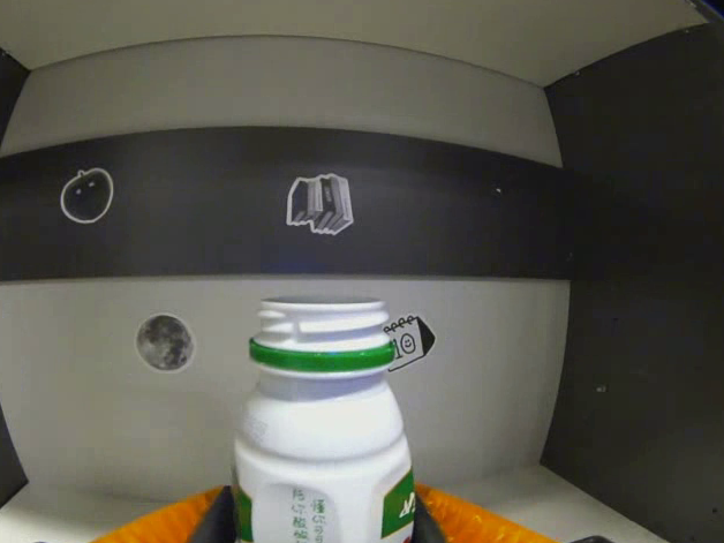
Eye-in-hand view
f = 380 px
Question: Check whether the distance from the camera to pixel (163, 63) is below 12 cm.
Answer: no

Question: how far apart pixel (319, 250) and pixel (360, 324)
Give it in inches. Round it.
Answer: 6

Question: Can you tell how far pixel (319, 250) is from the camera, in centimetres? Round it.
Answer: 24

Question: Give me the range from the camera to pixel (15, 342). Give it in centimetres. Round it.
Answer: 17

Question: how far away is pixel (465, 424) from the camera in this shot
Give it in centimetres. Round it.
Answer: 27

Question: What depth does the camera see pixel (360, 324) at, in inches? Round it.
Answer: 4

